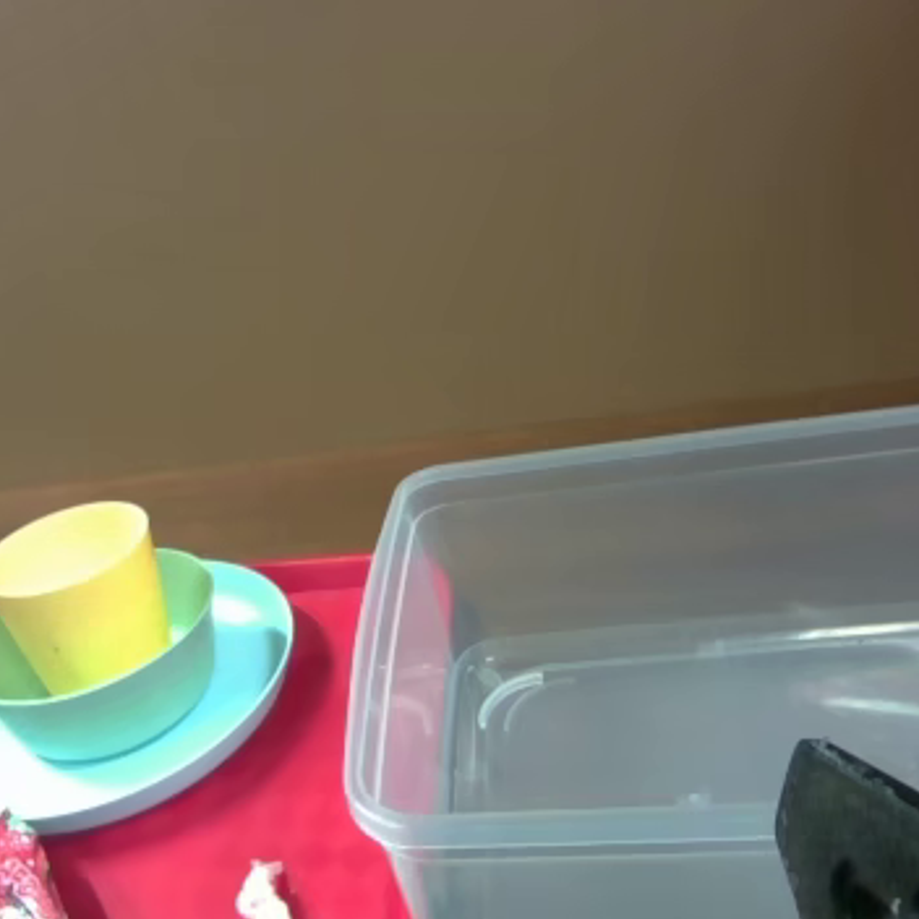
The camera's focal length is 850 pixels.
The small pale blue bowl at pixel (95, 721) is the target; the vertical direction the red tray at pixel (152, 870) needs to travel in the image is up.
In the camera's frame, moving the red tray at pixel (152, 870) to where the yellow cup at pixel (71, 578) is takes 41 millimeters left, 106 millimeters up and 32 millimeters forward.
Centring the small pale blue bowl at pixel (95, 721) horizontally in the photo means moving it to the right.
